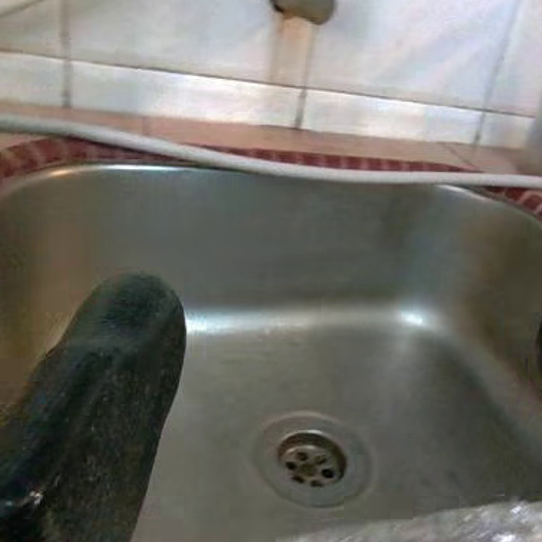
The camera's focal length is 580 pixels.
the drain at pixel (313, 460) width (real) (metres): 0.08
sensor-to-drain at pixel (313, 460) distance (metres): 0.42
